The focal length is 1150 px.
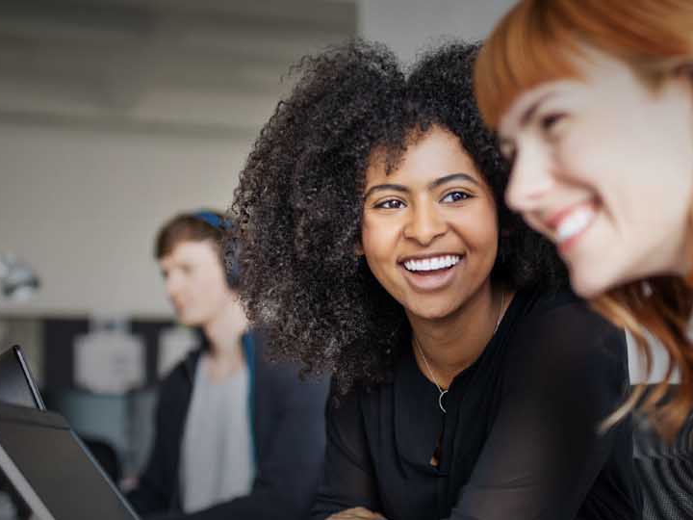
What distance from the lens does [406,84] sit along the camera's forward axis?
1.52 m

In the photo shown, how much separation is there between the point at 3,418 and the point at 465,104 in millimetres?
732

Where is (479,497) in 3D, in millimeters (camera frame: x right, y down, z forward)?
(152, 270, 1311)

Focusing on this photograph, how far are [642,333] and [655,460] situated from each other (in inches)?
17.4

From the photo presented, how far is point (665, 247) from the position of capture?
0.80 metres

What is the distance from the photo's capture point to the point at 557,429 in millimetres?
1331

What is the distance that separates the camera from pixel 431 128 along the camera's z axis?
1.44m

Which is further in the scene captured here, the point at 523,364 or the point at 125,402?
the point at 125,402

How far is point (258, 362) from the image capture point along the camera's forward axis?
2.82 metres

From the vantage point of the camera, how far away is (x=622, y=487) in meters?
1.44

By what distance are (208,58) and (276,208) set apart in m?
5.19

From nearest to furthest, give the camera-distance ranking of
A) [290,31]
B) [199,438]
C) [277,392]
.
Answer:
[277,392] < [199,438] < [290,31]

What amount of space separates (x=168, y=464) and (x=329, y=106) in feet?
6.74

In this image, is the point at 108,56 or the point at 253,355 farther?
the point at 108,56

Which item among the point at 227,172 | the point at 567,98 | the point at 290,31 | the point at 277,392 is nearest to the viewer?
the point at 567,98

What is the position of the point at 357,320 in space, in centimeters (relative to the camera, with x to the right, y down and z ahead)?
(2, 8, 160)

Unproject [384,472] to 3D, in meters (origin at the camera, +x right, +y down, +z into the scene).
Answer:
(0.05, 0.28, 1.54)

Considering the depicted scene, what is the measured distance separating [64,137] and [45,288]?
1019 millimetres

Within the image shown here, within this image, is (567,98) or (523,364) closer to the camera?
(567,98)

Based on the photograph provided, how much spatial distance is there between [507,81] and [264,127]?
34.2 inches

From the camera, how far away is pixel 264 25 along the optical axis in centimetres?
607

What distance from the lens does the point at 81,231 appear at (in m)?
7.81

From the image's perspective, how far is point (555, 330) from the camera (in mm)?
1382
